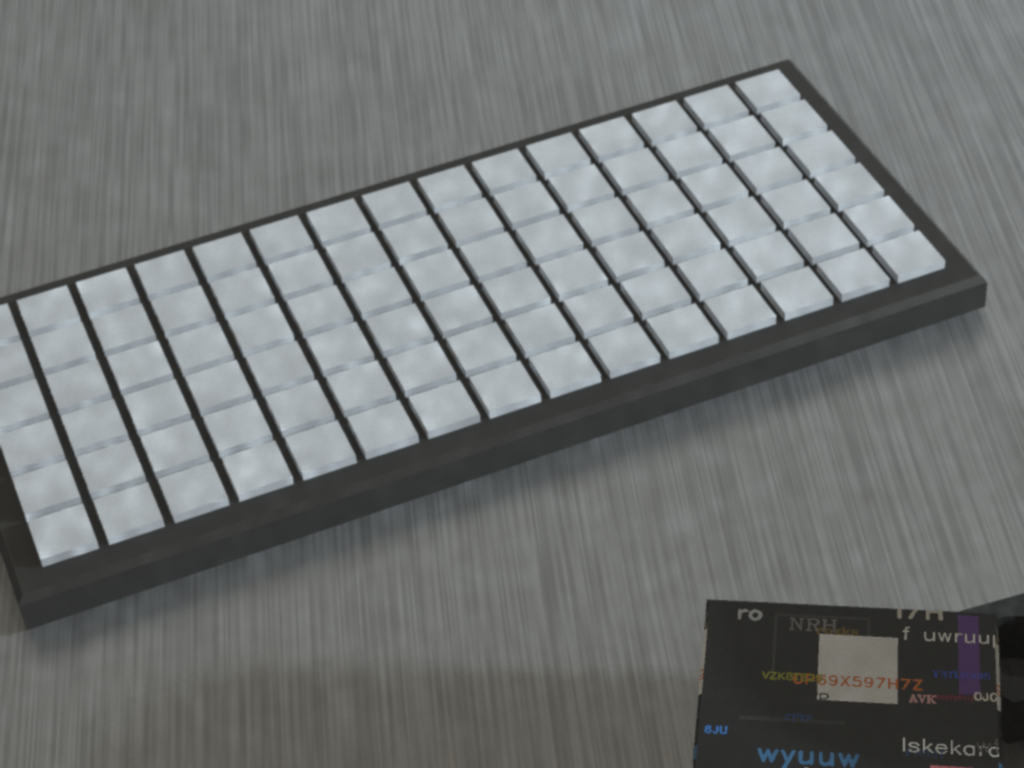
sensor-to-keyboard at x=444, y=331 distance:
0.69 meters
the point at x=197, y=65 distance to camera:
0.83 meters
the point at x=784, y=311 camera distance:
0.69 meters
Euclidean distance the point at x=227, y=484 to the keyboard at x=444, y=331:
0.08 meters
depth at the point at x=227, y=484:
0.65 meters
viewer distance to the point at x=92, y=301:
0.71 meters
